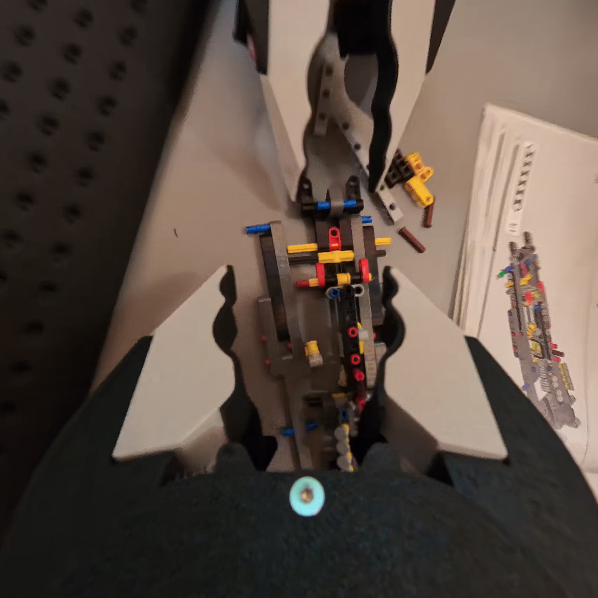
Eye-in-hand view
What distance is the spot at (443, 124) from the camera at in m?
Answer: 0.216 meters.
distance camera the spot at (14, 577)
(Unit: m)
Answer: 0.047 meters.
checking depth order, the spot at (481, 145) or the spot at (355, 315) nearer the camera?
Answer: The spot at (355, 315).
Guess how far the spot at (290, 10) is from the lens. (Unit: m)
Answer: 0.119 meters.
